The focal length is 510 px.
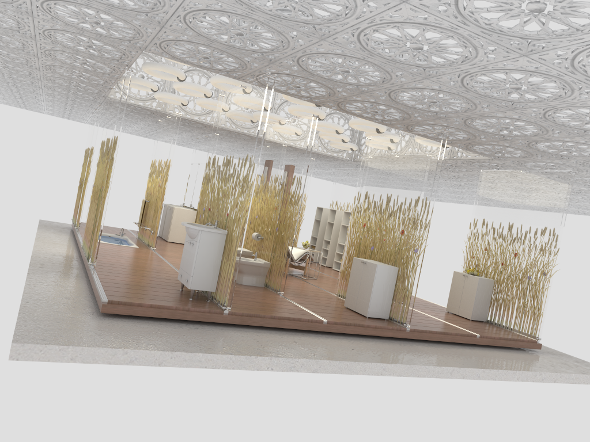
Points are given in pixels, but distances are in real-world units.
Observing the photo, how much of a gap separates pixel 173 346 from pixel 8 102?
46.2ft

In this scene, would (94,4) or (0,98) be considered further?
(0,98)

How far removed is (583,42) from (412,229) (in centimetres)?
344

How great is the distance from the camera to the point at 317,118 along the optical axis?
23.7ft

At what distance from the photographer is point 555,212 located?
7.78 meters

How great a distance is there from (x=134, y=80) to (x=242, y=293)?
5.06m

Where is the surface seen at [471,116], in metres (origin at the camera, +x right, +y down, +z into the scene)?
(2.20, -1.31, 6.38)

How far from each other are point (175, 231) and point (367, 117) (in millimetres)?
5689

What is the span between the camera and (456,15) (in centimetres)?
366

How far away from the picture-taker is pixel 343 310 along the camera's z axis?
700 centimetres

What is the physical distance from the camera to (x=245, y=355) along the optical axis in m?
4.61

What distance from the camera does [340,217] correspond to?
42.5ft

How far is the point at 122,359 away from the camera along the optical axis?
4.13m

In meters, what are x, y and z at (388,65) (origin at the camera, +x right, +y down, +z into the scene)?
(0.92, -1.54, 5.04)

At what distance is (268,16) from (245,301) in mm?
3334

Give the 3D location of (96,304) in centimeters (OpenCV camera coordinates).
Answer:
(-210, 88, 539)

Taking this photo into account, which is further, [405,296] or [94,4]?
[405,296]

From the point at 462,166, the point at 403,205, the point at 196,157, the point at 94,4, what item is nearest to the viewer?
the point at 94,4

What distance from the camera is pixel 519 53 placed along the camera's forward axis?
162 inches

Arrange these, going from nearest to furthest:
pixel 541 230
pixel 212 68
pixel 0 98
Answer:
pixel 212 68 < pixel 541 230 < pixel 0 98

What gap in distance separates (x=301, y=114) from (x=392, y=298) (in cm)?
430

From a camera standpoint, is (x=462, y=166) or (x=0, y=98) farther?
(x=0, y=98)

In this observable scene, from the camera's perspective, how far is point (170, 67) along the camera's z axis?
813 centimetres
